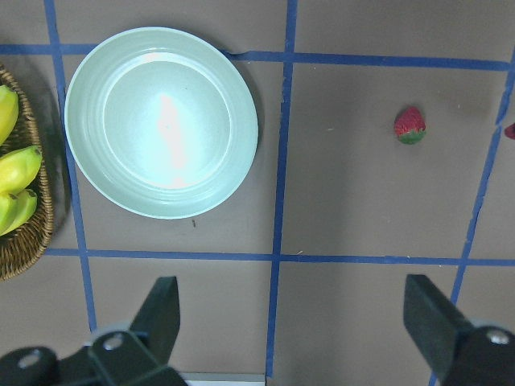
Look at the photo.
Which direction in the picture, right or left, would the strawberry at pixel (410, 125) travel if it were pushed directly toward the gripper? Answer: left
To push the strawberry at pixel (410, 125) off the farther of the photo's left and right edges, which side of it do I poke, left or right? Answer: right
